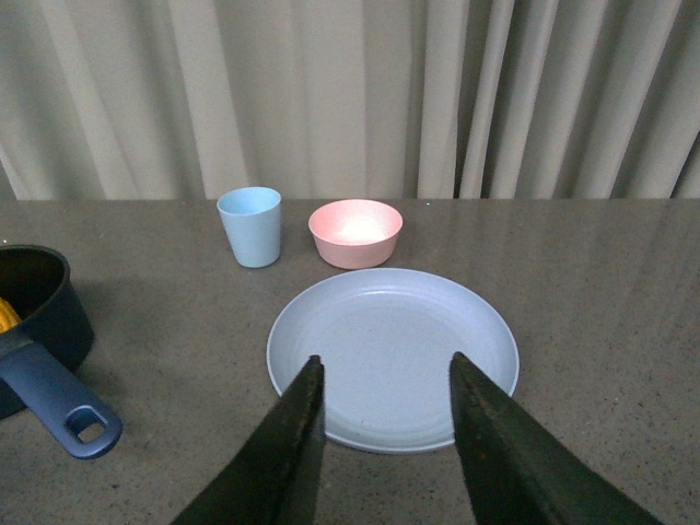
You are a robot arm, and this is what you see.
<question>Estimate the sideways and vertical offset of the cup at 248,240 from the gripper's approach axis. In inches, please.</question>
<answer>left 5.1, down 6.4</answer>
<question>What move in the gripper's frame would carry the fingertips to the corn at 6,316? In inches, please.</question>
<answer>left 13.1, down 6.8, forward 9.8</answer>
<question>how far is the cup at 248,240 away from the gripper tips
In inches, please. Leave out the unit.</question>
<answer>17.3</answer>
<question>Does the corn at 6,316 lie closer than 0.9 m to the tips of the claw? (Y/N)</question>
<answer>Y</answer>
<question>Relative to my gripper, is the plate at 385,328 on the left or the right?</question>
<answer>right</answer>
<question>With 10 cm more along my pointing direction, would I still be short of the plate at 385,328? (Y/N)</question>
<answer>Y</answer>
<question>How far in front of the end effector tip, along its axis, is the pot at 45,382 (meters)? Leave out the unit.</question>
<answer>0.130</answer>
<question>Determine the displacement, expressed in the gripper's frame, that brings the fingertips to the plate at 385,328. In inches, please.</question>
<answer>right 1.0, down 8.1, forward 10.9</answer>
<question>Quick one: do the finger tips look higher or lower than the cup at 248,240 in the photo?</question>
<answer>lower</answer>
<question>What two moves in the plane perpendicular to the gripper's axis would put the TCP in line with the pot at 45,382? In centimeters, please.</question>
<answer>left 20.8, down 13.6</answer>
